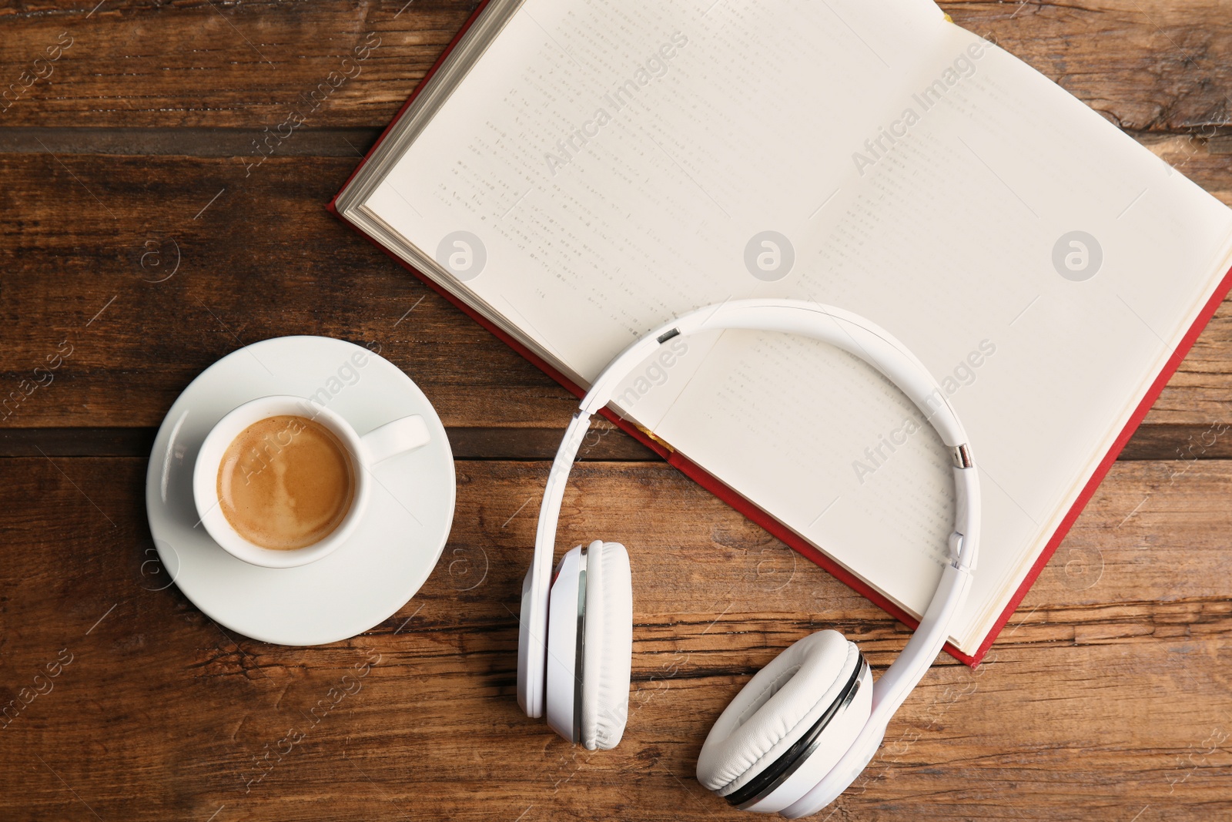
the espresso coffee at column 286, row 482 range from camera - 0.35 m
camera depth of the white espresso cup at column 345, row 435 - 0.33 m
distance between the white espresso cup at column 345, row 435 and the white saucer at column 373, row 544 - 0.05 m
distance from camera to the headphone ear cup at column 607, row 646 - 0.33 m
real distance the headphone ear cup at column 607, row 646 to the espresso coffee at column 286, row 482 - 0.14 m
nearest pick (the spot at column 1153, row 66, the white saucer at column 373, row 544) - the white saucer at column 373, row 544
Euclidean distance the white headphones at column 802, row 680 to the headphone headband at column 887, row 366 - 0.12 m
